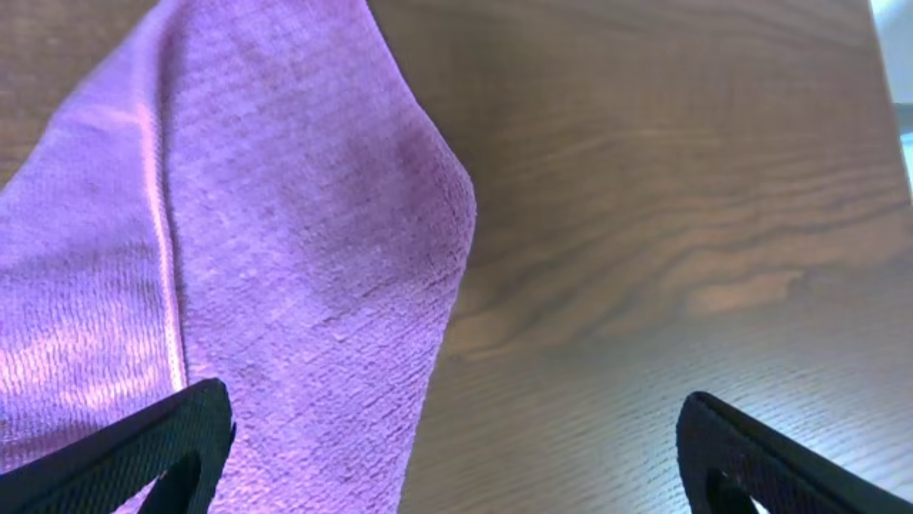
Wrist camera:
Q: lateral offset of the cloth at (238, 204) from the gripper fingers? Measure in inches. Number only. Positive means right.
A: -3.9
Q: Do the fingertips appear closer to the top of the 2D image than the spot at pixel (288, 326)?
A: no
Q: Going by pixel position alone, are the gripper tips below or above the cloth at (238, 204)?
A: below
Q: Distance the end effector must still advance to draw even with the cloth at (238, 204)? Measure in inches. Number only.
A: 5.1
